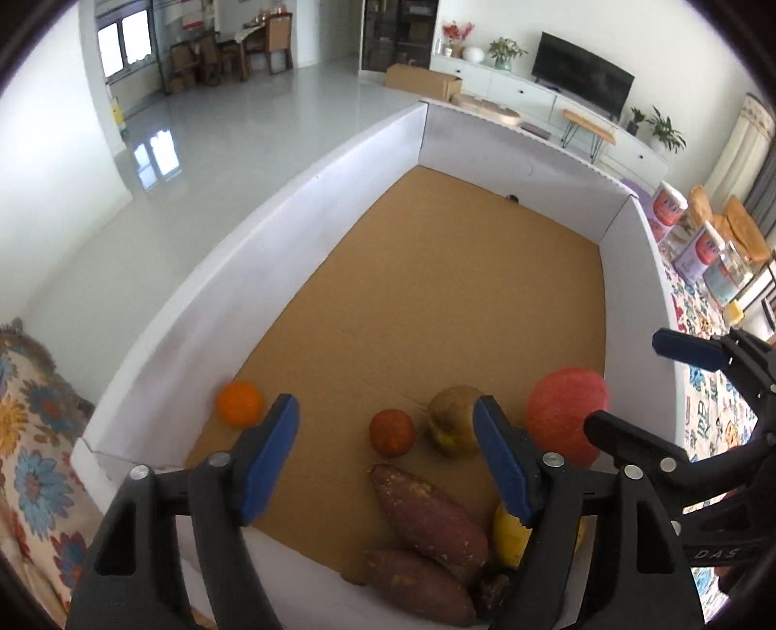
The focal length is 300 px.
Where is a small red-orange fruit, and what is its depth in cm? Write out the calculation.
Pixel: (392, 433)
Edge pixels: (369, 438), (415, 428)
Apparent span = sqrt((415 - 369)^2 + (438 - 428)^2) = 47 px
True span: about 2.9 cm
Depth = focal length * true span / apparent span = 300 * 2.9 / 47 = 18.5 cm
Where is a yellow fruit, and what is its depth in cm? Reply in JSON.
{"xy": [509, 538], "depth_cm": 12.9}
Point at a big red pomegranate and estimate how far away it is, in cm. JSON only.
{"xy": [568, 412], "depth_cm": 13.8}
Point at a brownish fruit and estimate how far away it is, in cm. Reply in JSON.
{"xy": [451, 427], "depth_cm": 15.8}
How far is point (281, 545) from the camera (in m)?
0.14
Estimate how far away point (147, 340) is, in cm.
11.1
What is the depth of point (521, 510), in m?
0.07
